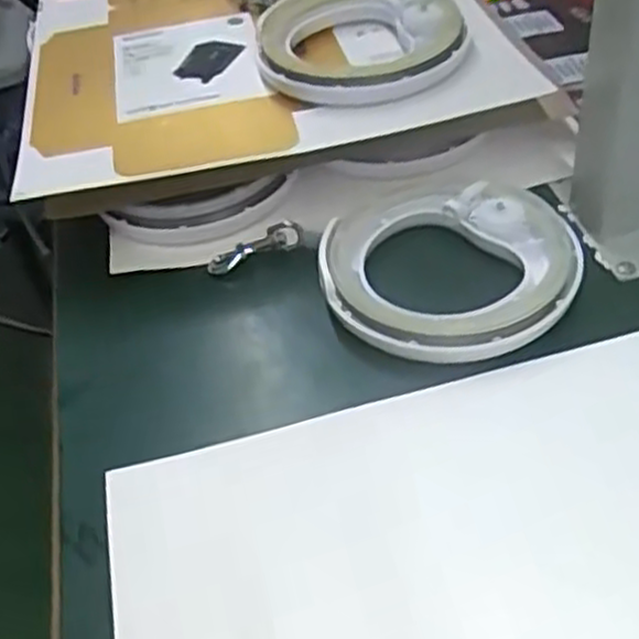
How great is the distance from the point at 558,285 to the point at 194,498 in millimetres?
201

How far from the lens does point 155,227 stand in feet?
1.59

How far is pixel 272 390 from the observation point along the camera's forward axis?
40.2cm

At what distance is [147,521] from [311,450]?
84 millimetres

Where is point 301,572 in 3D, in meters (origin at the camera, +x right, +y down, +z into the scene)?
(-0.009, 0.125, 0.408)

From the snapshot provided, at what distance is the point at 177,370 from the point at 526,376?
6.97 inches

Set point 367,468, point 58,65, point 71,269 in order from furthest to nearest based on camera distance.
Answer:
point 58,65 > point 71,269 > point 367,468

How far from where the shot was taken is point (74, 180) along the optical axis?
1.443 feet

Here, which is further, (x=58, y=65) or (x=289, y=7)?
(x=58, y=65)

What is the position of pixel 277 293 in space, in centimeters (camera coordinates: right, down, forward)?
(-2.4, -1.4, 45.7)

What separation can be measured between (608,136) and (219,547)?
28.1 cm

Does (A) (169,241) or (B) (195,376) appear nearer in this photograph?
(B) (195,376)

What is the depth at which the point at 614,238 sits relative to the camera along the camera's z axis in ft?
1.43

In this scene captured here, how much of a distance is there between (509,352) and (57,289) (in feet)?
0.83

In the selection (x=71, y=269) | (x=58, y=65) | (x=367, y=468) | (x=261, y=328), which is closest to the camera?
(x=367, y=468)

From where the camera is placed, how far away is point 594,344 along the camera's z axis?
393 millimetres

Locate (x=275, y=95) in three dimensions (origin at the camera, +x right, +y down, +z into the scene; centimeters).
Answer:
(-2.7, -13.7, 50.0)

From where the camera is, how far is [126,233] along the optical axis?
1.609 feet

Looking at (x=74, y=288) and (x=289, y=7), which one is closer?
(x=74, y=288)

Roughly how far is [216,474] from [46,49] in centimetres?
37.5

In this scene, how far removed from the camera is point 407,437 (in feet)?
1.29

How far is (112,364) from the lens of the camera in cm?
44.2

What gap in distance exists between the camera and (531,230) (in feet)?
1.42
